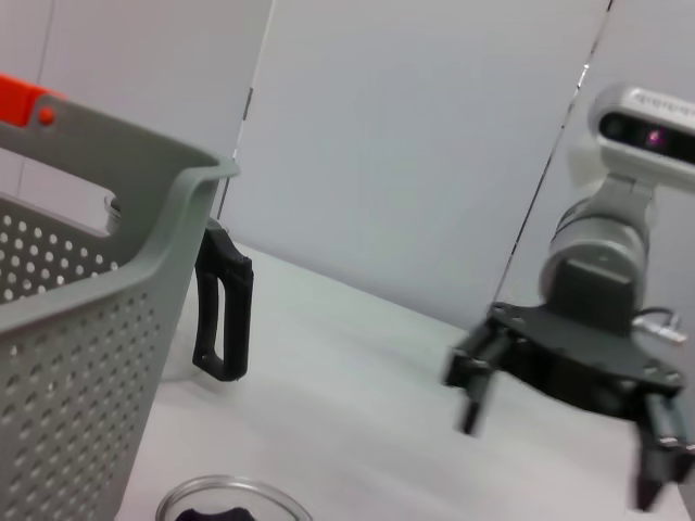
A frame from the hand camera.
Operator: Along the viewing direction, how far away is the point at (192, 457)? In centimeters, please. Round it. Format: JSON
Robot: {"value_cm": 41}
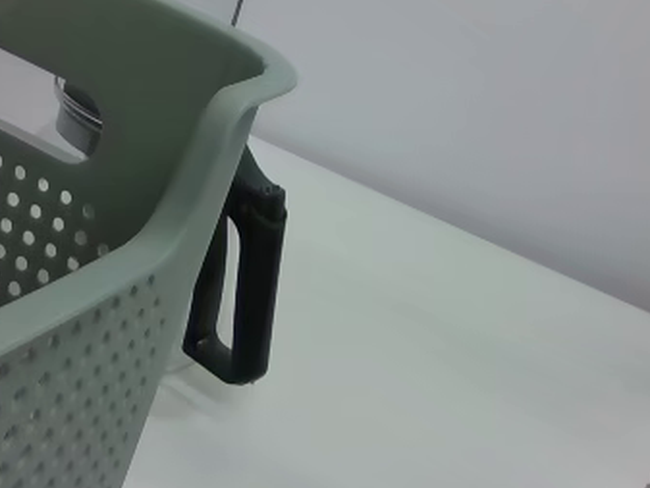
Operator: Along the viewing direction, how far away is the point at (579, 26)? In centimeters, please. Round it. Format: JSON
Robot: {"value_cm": 88}
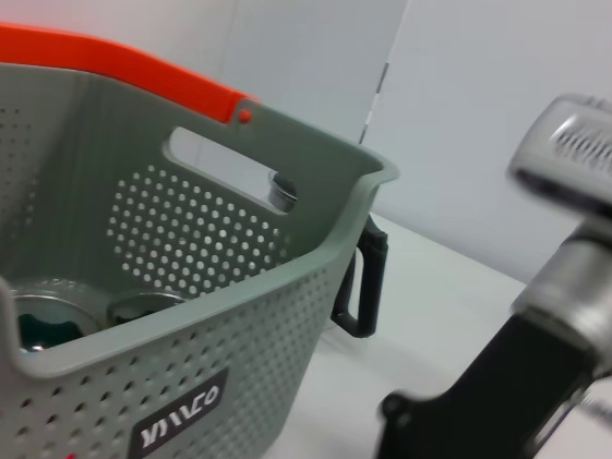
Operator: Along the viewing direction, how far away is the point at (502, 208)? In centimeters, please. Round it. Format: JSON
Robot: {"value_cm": 93}
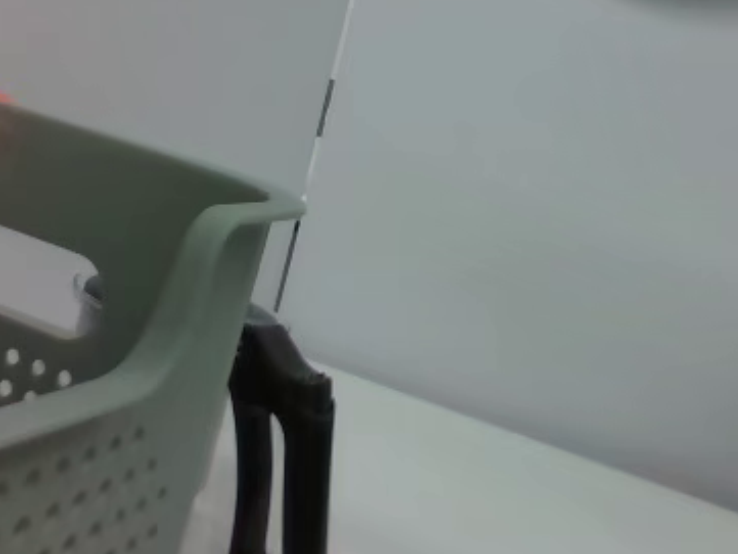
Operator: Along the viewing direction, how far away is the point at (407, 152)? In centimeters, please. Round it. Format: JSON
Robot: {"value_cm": 92}
